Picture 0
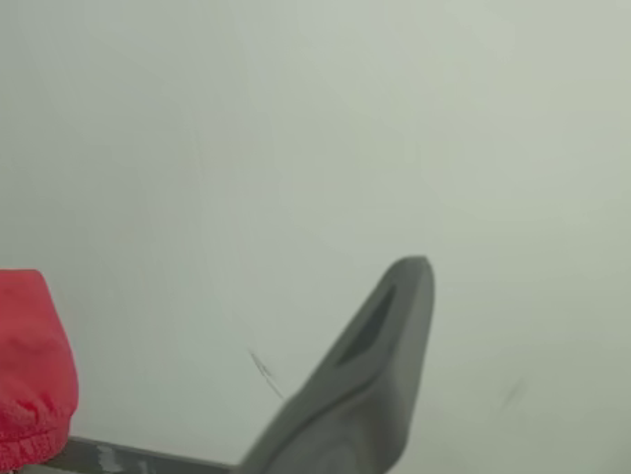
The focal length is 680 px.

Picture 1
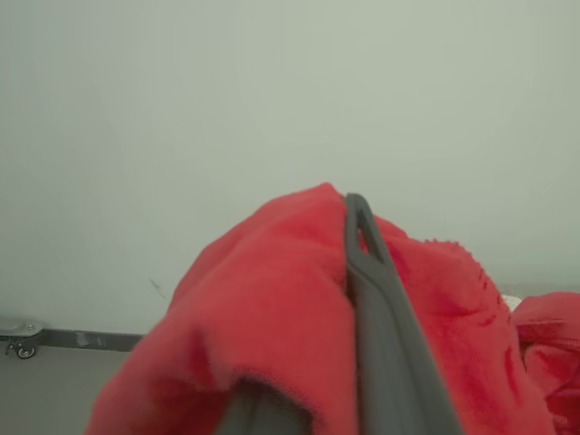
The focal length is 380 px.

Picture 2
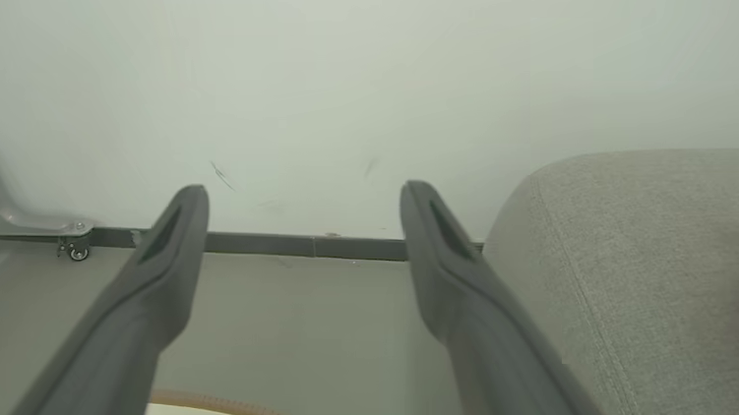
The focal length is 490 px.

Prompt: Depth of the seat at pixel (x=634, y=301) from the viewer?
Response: Roughly 36.3 cm.

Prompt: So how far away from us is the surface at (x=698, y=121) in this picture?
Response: Roughly 77.3 cm.

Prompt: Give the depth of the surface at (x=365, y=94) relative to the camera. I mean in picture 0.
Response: Roughly 66.0 cm.

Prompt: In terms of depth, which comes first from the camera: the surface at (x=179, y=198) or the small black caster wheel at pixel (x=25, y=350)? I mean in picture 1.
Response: The surface at (x=179, y=198).

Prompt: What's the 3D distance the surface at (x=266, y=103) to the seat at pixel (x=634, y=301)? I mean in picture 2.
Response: Roughly 61.0 cm.

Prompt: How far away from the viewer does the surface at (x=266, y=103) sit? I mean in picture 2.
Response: Roughly 80.4 cm.

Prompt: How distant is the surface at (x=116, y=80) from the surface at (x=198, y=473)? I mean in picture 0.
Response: Roughly 45.8 cm.

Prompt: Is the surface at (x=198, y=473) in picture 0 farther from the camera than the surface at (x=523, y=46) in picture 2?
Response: Yes.

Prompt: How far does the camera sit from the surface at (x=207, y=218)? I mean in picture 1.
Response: Roughly 85.2 cm.

